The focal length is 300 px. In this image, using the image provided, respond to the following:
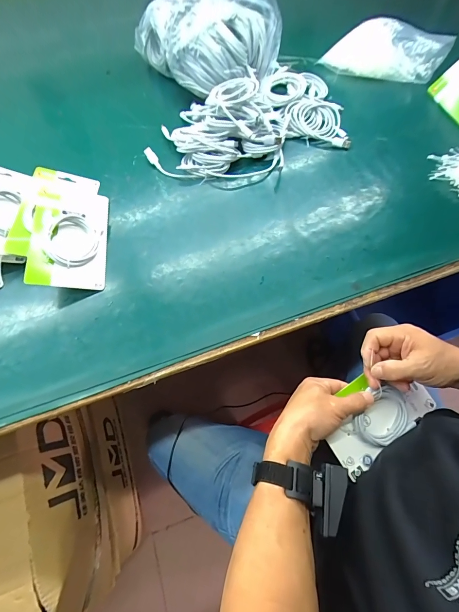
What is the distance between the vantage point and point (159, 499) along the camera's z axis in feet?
3.345

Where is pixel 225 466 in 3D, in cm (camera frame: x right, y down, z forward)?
(-0.7, 28.2, 52.0)

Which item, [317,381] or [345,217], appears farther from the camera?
[345,217]

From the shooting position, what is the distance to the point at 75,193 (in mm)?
499

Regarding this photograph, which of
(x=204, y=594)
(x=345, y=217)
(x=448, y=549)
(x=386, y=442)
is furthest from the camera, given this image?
(x=204, y=594)

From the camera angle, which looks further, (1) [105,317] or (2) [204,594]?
(2) [204,594]

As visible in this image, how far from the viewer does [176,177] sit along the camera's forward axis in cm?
53.3

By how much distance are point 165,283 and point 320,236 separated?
0.254 m

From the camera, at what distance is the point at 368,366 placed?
15.62 inches

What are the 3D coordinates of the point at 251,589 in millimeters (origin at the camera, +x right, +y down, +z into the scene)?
(19, 239, 250)

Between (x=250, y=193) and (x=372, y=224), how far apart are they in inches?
8.29

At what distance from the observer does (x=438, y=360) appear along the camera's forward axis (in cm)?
35.4

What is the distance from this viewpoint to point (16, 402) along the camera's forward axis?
0.369m

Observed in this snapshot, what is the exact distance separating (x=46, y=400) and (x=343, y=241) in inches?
18.79

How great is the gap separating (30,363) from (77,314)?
0.086 m

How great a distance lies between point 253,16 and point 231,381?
1063 mm

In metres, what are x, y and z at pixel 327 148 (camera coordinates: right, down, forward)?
(0.188, -0.302, 0.570)

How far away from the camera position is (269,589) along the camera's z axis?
0.251m

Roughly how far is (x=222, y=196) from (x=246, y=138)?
11.8cm

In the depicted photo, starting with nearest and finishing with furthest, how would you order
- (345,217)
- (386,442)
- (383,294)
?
(386,442) < (383,294) < (345,217)

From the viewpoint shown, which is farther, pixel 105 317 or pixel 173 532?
pixel 173 532

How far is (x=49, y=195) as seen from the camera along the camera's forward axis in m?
0.472

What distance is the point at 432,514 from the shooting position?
21.7 centimetres
